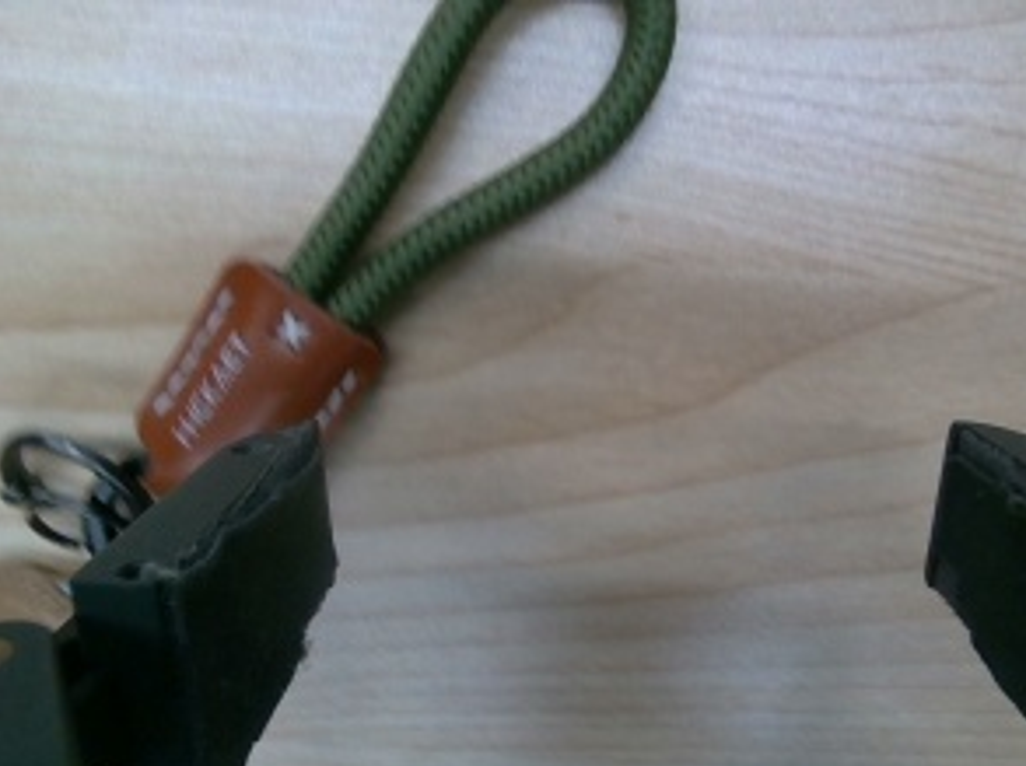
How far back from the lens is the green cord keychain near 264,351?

106mm

